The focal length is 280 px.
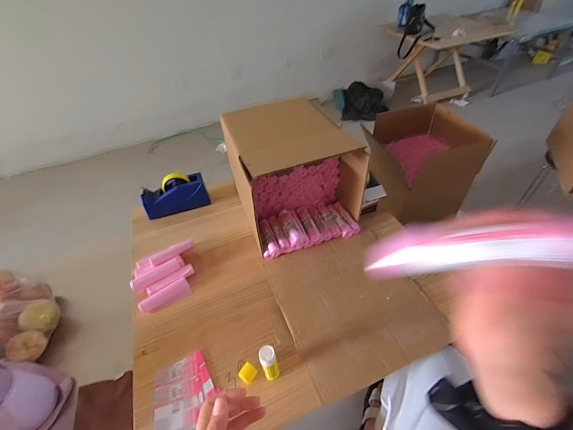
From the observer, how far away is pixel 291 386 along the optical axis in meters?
0.566

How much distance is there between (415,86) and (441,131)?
1.619m

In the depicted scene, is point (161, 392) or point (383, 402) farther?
point (383, 402)

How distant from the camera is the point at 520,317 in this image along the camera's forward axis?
0.196 m

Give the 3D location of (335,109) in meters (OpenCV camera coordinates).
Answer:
(0.441, -0.945, 2.560)

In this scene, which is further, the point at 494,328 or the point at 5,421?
the point at 5,421

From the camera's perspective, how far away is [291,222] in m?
0.784

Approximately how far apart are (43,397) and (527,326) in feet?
2.823

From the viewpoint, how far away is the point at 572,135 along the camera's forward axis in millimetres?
1012

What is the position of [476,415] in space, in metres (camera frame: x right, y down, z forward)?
(0.171, 0.180, 0.257)

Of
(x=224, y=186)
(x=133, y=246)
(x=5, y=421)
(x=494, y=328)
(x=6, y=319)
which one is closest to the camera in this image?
(x=494, y=328)

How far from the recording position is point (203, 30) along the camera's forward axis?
2.415 metres

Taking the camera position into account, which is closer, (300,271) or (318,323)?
(318,323)

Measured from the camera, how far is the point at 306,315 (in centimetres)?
66.5

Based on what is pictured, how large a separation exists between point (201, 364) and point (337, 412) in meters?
0.573

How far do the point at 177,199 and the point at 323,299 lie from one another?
0.549 metres

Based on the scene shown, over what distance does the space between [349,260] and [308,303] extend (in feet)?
0.555

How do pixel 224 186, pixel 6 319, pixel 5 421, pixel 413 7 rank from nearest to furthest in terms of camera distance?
pixel 5 421 < pixel 6 319 < pixel 224 186 < pixel 413 7

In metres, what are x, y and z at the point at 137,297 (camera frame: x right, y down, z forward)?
(-0.372, 0.206, 0.713)

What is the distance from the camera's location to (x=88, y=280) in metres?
1.531

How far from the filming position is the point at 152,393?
57.6cm

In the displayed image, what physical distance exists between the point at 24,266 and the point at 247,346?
1.475 metres

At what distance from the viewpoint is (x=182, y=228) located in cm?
91.0
